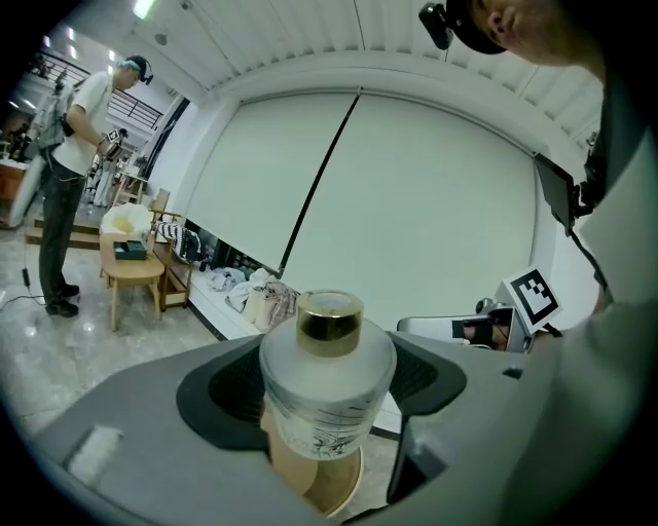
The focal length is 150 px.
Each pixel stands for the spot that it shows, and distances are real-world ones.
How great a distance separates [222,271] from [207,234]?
0.81 m

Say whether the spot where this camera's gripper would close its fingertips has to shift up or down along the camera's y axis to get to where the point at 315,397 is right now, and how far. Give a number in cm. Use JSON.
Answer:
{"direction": "down", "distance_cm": 1.7}

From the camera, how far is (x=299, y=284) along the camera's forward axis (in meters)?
1.14

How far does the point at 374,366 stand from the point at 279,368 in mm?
55

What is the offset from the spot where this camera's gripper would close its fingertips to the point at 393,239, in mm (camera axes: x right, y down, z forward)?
(420, -181, 855)

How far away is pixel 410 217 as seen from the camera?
937 millimetres

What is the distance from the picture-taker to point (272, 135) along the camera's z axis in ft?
4.23

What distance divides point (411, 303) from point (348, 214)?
738 mm

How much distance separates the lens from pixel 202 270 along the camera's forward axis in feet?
4.36

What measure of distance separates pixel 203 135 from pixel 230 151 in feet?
1.92

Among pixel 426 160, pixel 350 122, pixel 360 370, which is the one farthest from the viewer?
pixel 350 122

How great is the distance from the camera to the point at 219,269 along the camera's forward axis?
1.41 metres

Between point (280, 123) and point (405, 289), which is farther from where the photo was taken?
point (280, 123)

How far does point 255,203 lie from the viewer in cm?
127.7

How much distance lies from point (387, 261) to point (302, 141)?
4.091 feet

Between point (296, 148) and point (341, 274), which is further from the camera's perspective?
point (296, 148)

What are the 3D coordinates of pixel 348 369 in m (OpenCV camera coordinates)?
(0.011, 0.061, 0.076)

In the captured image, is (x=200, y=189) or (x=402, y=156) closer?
(x=402, y=156)

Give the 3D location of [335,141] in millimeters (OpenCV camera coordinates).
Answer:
(68, -980, 1107)

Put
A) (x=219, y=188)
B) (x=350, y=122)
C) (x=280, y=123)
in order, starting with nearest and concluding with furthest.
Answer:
(x=350, y=122) < (x=280, y=123) < (x=219, y=188)

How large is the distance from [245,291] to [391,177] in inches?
52.48

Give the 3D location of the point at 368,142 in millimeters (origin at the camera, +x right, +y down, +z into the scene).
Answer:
(322, -920, 1030)

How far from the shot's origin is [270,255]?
3.949 ft

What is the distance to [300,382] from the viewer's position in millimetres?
69

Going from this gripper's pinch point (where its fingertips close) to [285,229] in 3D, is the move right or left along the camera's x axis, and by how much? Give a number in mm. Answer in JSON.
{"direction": "left", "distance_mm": 336}

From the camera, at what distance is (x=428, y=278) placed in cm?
89.2

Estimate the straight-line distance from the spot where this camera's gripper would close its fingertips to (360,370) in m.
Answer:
0.04
